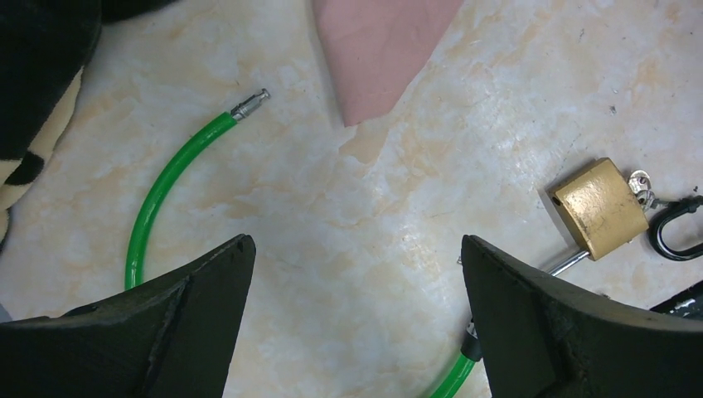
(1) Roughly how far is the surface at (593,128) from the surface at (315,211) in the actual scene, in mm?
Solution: Approximately 232 millimetres.
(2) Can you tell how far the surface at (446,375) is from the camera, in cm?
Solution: The camera is 30.4 centimetres from the surface at (446,375).
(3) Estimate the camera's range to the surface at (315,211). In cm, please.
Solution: About 28.9 centimetres from the camera.
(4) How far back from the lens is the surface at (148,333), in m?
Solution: Its depth is about 0.075 metres.
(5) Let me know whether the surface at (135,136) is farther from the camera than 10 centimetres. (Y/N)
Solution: Y
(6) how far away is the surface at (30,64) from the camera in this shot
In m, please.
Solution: It's about 0.207 metres away.
